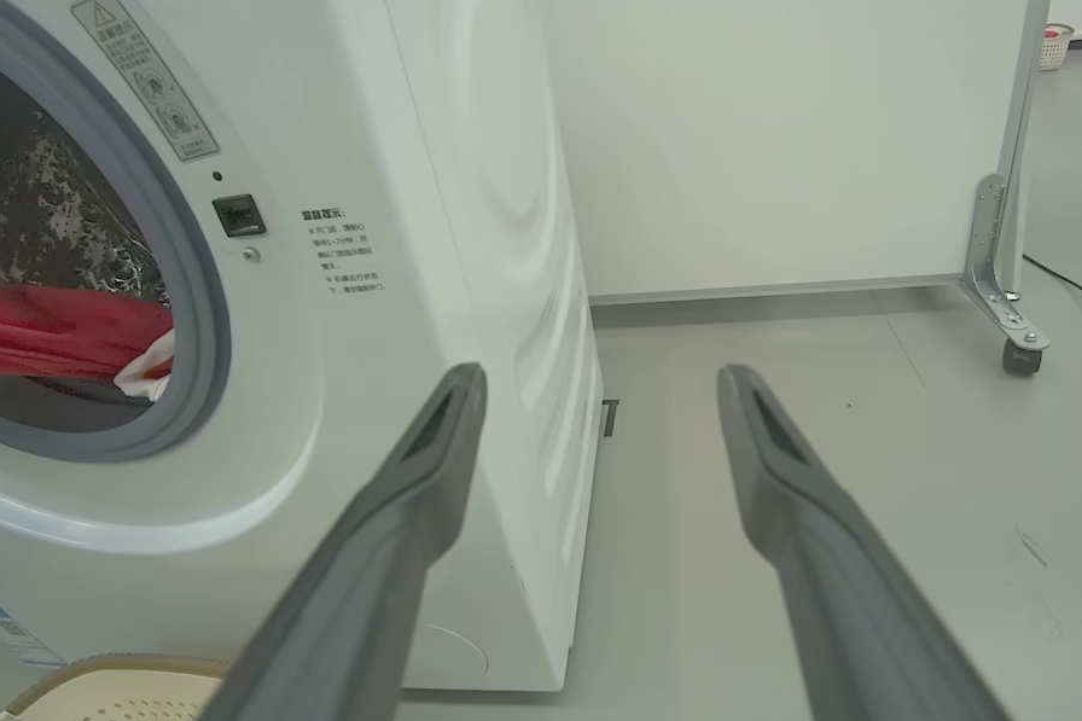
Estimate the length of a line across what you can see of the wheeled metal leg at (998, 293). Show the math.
Physical size: about 24.1 cm
Edges: (976, 203), (1019, 373)
Apparent size = sqrt((1019 - 976)^2 + (373 - 203)^2) = 175 px
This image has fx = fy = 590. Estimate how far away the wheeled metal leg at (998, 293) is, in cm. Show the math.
Distance = focal length * physical size / apparent size = 590 * 24.1 / 175 = 81.3 cm
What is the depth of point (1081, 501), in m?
0.598
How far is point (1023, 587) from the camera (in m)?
0.532
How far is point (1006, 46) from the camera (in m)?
0.692
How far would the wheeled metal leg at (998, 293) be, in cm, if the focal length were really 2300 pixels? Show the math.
Distance = focal length * physical size / apparent size = 2300 * 24.1 / 175 = 316.7 cm
